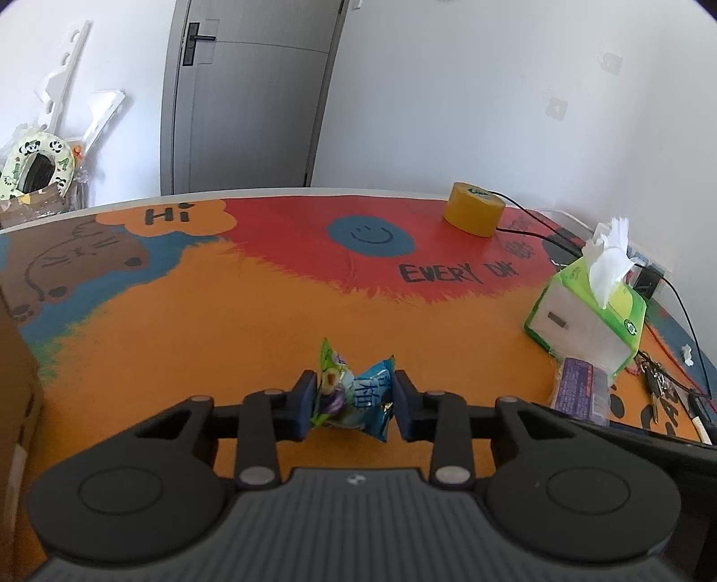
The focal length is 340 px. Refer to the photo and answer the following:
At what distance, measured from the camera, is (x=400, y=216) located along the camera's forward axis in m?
0.41

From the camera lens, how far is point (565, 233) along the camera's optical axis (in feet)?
1.89

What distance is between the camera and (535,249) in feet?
1.46

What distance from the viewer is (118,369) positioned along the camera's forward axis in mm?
156

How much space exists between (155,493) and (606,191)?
2.671ft

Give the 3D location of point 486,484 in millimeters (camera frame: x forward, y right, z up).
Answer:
(57, 26, -38)

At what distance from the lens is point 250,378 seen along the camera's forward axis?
0.582ft

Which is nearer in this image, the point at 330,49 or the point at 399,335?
the point at 399,335

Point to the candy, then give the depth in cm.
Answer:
[354, 396], 13.8 cm

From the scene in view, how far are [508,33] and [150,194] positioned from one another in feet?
5.72

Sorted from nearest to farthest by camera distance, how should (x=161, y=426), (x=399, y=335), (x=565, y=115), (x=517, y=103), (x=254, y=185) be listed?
1. (x=161, y=426)
2. (x=399, y=335)
3. (x=565, y=115)
4. (x=517, y=103)
5. (x=254, y=185)

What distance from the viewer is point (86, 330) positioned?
168mm

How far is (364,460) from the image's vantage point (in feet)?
0.50

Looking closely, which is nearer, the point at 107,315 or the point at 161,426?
the point at 161,426

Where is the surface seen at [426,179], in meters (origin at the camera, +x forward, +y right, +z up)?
(1.060, 0.236, 0.404)

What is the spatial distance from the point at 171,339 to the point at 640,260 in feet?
2.27

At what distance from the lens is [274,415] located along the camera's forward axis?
0.324 ft

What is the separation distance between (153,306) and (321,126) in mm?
1773
